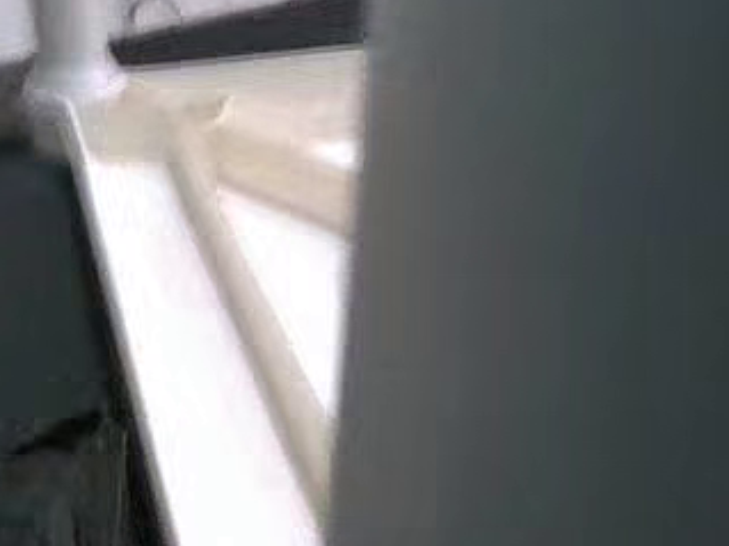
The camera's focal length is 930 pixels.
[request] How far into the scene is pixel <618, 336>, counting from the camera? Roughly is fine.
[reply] 0.08 m.
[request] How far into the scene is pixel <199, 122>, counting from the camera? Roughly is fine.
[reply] 0.46 m.
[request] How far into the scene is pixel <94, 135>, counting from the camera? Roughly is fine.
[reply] 0.45 m.
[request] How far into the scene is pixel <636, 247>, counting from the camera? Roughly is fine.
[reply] 0.09 m.
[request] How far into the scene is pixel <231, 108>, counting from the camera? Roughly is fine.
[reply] 0.47 m.
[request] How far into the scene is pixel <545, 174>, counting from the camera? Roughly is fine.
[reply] 0.10 m.
